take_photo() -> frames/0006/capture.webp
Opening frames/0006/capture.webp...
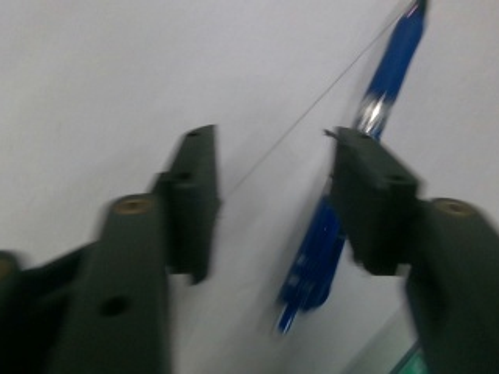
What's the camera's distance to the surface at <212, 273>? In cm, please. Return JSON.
{"answer_cm": 12.4}
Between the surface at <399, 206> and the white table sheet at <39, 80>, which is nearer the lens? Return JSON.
{"answer": "surface at <399, 206>"}
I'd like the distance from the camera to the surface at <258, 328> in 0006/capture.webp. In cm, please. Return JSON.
{"answer_cm": 12.3}
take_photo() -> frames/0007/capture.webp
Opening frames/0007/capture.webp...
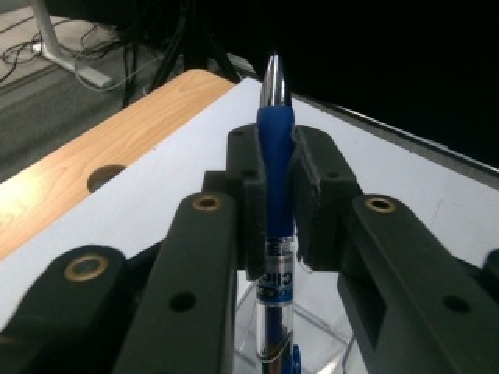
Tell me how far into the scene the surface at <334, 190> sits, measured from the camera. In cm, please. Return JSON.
{"answer_cm": 8.3}
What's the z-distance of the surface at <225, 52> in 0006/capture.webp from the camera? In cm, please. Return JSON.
{"answer_cm": 13.4}
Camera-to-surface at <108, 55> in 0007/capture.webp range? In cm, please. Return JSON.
{"answer_cm": 165.5}
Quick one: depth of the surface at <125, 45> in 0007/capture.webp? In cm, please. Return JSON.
{"answer_cm": 170.6}
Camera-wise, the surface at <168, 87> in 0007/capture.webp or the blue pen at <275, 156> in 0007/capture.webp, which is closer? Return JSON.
{"answer": "blue pen at <275, 156> in 0007/capture.webp"}
